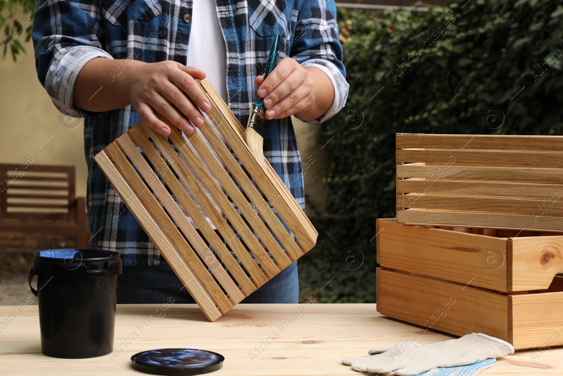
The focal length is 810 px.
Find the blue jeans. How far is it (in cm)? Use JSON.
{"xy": [173, 286], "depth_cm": 143.9}
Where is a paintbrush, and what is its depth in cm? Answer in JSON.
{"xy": [260, 111], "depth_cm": 129.2}
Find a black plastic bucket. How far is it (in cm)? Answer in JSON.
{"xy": [76, 301], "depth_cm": 107.1}
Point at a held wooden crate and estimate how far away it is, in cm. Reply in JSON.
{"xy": [178, 230], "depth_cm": 126.4}
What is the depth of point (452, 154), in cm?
126.1
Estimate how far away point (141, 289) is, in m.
1.440
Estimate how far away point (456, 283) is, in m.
1.244
